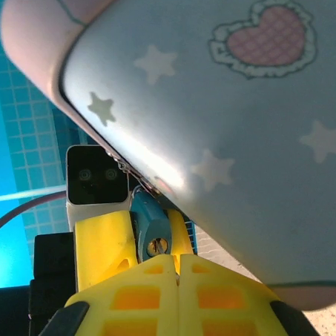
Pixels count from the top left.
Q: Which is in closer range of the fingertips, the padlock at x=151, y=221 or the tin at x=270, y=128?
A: Closer one's the padlock.
